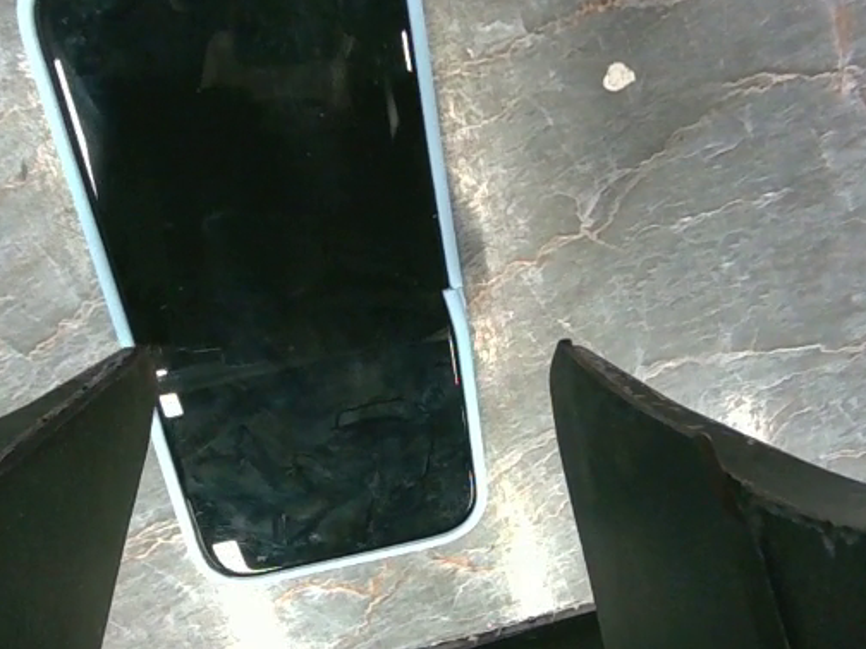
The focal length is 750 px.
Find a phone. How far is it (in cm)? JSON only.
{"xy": [225, 26], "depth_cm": 14.8}
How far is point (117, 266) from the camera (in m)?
0.16
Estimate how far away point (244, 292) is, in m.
0.17
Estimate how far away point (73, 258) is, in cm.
16.5
